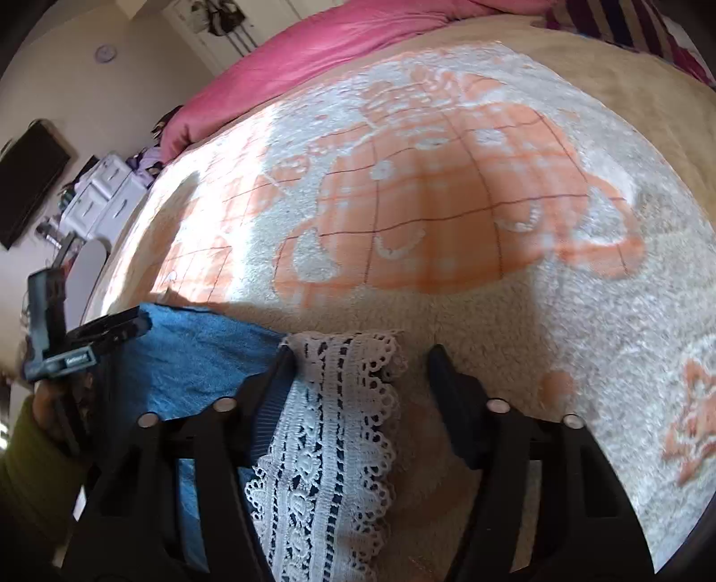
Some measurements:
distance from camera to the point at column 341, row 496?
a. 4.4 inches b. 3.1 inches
b
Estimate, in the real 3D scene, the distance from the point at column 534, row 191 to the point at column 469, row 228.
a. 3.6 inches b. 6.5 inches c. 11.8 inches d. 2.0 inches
d
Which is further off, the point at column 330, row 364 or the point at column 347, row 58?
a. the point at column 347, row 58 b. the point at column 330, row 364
a
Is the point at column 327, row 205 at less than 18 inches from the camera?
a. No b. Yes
b
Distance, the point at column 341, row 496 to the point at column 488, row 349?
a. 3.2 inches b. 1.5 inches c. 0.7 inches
a
